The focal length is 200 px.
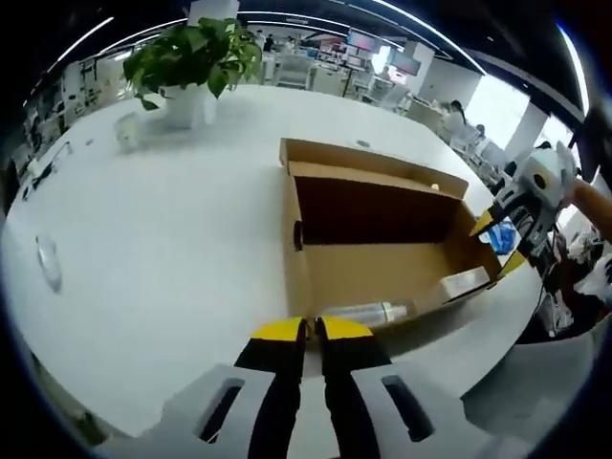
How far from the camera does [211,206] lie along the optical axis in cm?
26.8

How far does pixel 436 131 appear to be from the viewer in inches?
100.88

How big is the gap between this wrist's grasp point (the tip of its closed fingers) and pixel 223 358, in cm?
11.8

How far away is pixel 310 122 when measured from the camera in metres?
0.543

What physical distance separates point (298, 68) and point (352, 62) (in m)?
0.908

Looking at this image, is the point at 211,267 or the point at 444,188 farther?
the point at 444,188

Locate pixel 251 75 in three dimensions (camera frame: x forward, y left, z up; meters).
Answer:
(0.405, 0.166, 0.405)

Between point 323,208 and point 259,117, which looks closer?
point 323,208

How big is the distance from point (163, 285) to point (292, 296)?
154 millimetres

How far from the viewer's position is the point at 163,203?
0.819ft

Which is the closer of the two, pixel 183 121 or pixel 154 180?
pixel 154 180

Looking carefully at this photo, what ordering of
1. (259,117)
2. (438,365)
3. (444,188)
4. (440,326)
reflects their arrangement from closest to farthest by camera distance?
(438,365) → (440,326) → (444,188) → (259,117)

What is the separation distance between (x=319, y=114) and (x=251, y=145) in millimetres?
348

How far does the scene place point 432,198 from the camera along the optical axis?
0.262 m

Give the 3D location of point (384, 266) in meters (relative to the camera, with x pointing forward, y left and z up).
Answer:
(0.263, -0.099, -0.054)

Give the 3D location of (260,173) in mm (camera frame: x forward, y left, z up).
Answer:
(337, 93, 94)

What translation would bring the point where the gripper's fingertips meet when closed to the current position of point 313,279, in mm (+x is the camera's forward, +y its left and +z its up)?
(103, -2, -10)

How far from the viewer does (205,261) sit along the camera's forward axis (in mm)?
213

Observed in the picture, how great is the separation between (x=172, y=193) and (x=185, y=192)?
0.025 m

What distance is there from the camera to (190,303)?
17.7 cm

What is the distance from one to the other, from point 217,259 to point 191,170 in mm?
198

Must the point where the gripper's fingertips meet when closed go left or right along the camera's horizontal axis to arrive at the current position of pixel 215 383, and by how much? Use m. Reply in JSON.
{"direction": "left", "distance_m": 0.029}

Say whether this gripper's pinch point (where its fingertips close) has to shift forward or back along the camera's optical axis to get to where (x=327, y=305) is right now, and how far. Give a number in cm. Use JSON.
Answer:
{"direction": "forward", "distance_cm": 8.5}

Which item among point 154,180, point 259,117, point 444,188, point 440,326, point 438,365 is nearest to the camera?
point 438,365

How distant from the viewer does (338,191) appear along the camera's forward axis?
0.746 ft

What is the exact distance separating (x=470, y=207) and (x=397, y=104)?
2.385 metres

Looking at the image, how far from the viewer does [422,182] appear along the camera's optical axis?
0.381m
